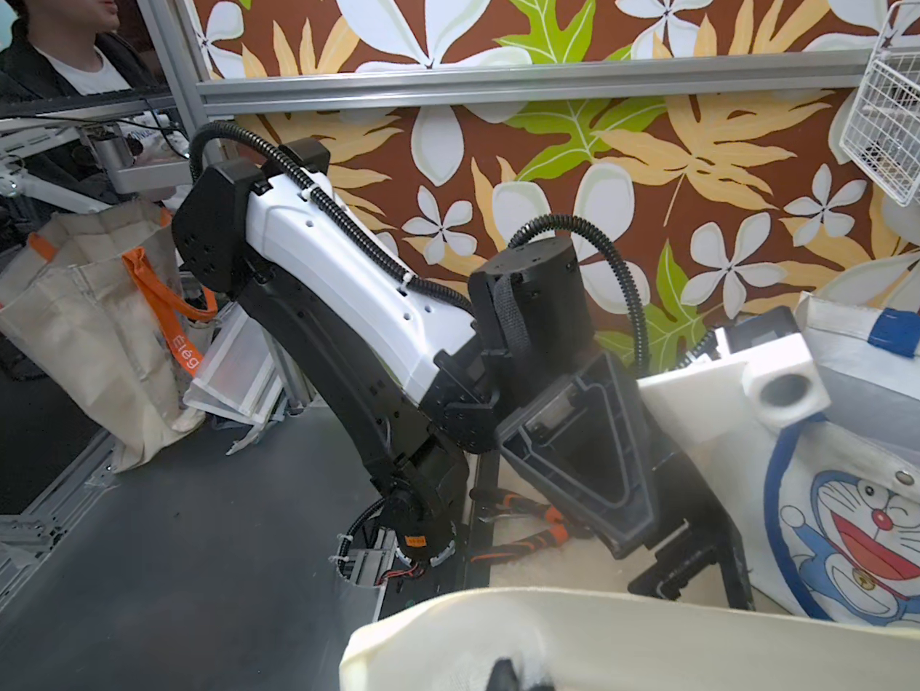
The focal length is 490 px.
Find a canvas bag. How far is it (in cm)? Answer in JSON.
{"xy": [84, 301], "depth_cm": 60.4}
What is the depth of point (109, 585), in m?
0.552
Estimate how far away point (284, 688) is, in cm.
46.2
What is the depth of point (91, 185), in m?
0.714
